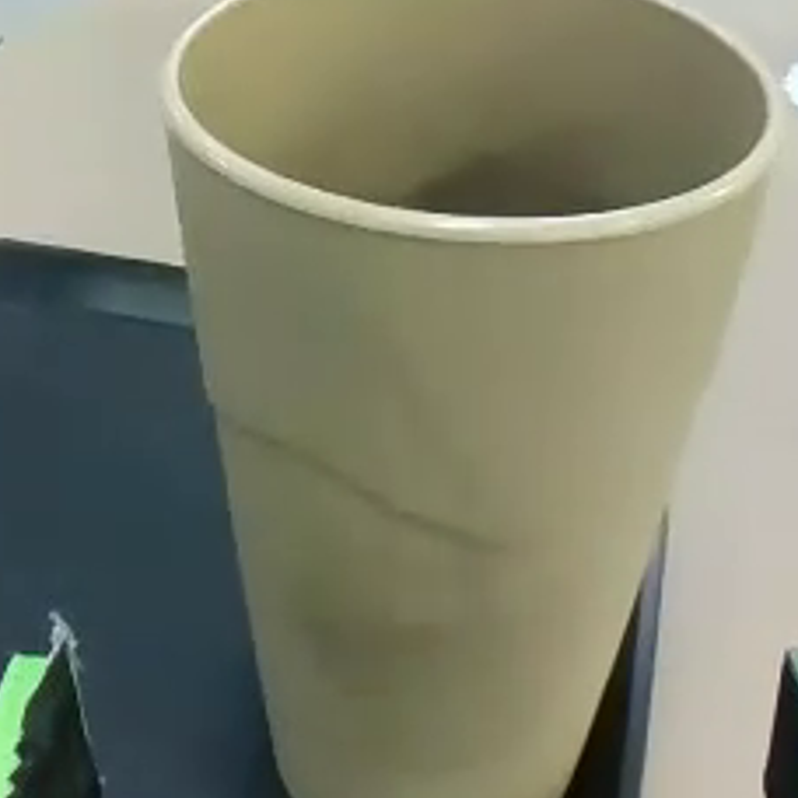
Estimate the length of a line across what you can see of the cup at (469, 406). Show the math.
Actual span ≈ 7.1 cm
Edges: (221, 444), (712, 369)
Span in pixels = √((712 - 221)² + (444 - 369)²) = 497 px
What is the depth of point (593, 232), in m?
0.139
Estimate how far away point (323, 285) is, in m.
0.146
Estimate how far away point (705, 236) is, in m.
0.148
